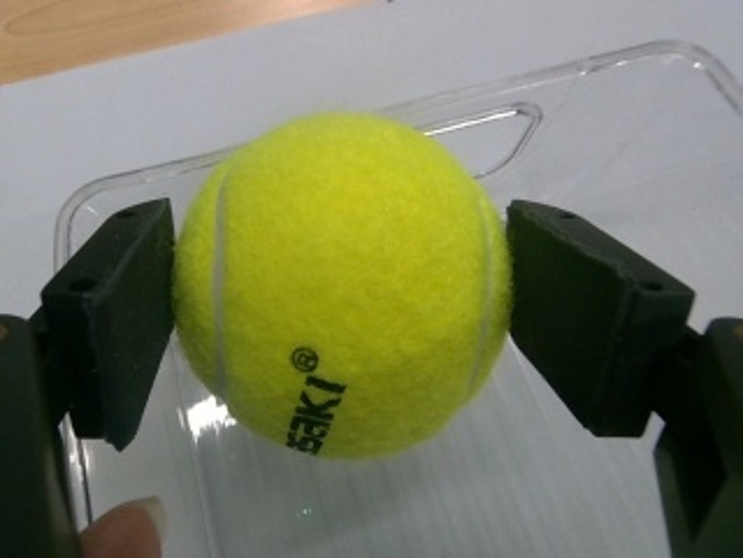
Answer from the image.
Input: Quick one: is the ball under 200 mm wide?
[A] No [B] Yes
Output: B
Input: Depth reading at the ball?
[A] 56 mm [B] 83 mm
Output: B
